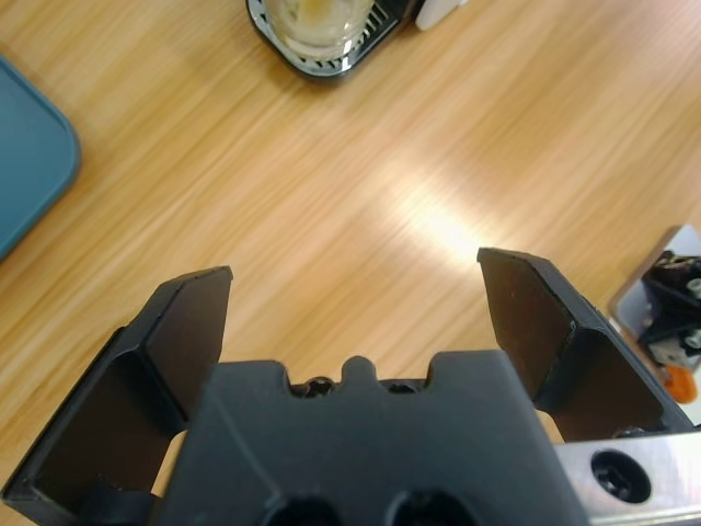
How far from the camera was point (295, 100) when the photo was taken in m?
0.23

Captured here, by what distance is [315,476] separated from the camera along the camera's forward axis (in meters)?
0.04

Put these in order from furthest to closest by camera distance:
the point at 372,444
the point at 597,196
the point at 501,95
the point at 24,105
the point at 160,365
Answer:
the point at 597,196
the point at 501,95
the point at 24,105
the point at 160,365
the point at 372,444

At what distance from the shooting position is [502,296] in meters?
0.11

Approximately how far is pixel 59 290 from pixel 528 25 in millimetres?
402

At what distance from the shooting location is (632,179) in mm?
286

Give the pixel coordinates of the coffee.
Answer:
[310, 12]

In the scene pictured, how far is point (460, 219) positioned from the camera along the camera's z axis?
0.26 meters

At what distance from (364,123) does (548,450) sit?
0.802 ft

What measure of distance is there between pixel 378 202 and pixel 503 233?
109mm

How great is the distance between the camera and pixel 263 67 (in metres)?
0.23

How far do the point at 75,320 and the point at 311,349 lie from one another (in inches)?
6.42

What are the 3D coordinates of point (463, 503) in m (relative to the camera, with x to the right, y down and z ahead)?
(0.013, 0.027, 0.040)

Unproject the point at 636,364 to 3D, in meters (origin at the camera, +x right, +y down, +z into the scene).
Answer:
(0.058, 0.017, 0.066)

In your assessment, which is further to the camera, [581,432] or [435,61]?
[435,61]

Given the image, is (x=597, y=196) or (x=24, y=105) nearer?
(x=24, y=105)

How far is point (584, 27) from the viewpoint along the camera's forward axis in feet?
0.87

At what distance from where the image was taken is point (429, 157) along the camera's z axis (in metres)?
0.25
